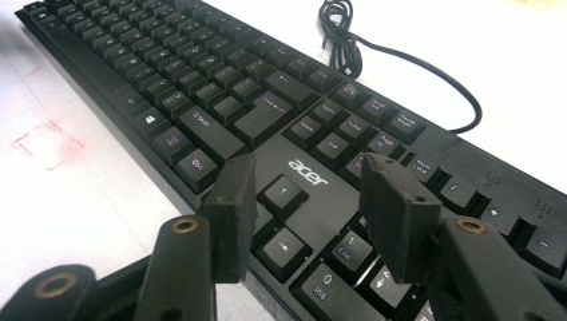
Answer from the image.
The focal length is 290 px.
The real width of the arrow key seen at (284,193) is roughly 1.8 cm.
The camera depth at the arrow key seen at (284,193) is 14.0 cm.
